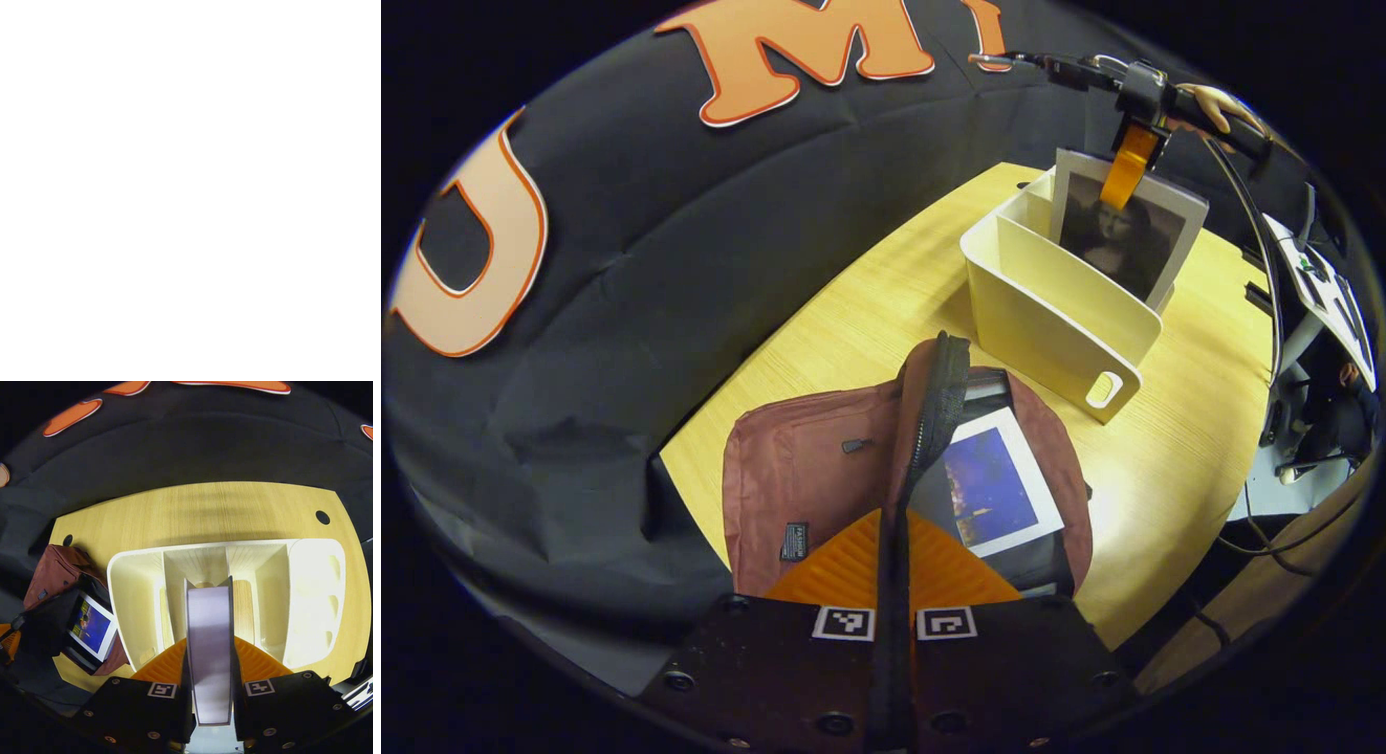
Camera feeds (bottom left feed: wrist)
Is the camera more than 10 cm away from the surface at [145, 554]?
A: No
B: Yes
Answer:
B
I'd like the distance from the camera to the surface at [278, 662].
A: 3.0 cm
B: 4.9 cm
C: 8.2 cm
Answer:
C
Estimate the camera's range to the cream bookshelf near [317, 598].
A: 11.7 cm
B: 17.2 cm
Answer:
B
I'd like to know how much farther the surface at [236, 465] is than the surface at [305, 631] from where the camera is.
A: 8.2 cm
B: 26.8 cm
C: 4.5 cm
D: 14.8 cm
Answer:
D
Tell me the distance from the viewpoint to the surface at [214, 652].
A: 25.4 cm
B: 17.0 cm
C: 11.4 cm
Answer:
C
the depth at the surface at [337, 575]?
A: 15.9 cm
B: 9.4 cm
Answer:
A
